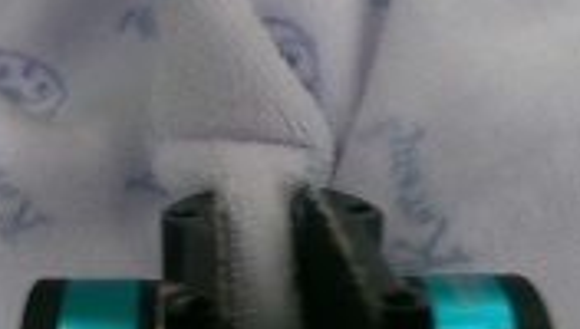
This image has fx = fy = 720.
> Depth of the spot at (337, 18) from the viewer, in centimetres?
13.2 centimetres
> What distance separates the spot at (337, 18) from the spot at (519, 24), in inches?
1.2 inches
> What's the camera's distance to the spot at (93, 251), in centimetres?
12.2 centimetres
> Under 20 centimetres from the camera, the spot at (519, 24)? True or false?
true
